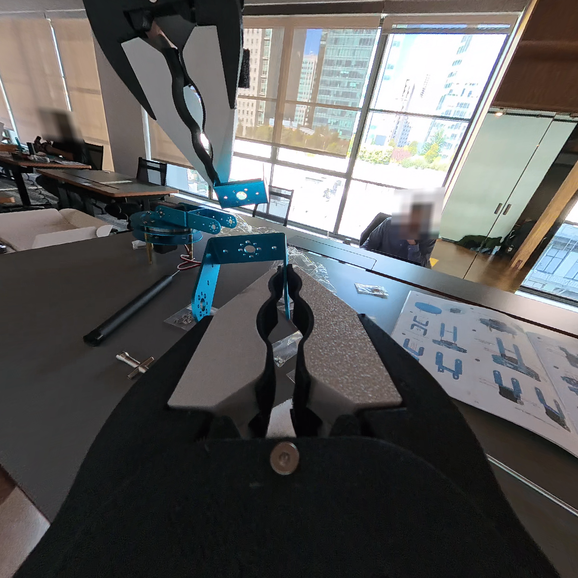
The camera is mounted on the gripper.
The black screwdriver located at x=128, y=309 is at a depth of 30.4 centimeters.
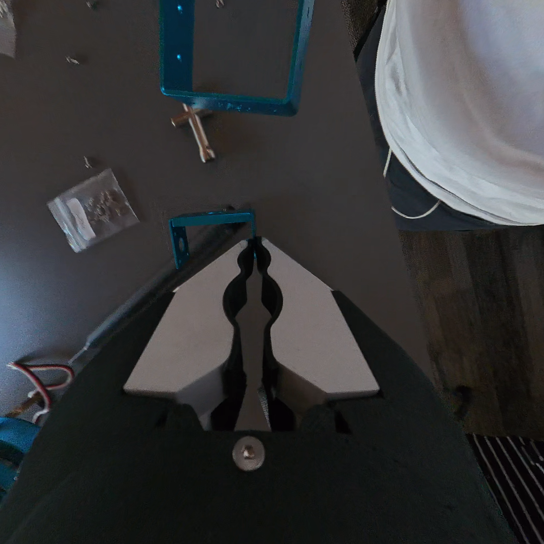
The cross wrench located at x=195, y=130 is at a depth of 16.4 centimeters.
